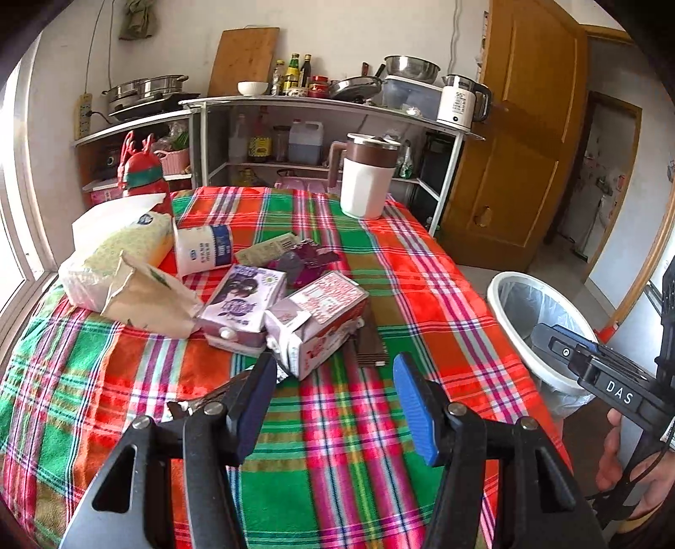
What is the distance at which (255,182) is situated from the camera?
46.62 inches

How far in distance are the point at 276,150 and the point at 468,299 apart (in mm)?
1139

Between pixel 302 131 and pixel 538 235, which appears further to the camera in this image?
pixel 538 235

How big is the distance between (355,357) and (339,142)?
35.8 cm

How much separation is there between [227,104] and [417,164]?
3.229ft

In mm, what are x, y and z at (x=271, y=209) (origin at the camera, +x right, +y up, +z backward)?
(-102, 132, -401)

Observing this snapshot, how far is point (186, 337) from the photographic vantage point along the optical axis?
18.8 centimetres

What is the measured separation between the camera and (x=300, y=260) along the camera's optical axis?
0.753ft

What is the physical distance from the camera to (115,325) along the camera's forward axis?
0.600 feet

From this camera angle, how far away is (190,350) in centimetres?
18.4

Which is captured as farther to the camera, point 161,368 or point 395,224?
point 395,224

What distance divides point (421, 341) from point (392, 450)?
0.359 feet

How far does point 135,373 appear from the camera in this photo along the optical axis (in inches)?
6.15

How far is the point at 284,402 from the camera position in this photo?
168 mm

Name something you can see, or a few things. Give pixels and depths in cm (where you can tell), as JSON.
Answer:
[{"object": "purple carton", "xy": [243, 302], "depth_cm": 19.0}, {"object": "bin", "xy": [536, 321]}, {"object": "wooden door", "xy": [519, 161], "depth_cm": 95.0}, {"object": "plaid tablecloth", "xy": [380, 270], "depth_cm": 29.9}, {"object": "crumpled paper bag", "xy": [152, 296], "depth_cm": 17.5}, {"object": "red-and-white milk carton", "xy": [321, 321], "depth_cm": 16.4}]

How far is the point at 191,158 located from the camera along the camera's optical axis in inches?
30.47

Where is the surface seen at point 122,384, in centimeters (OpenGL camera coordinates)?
(-16.7, -7.4, -14.5)

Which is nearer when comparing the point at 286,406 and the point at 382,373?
the point at 286,406
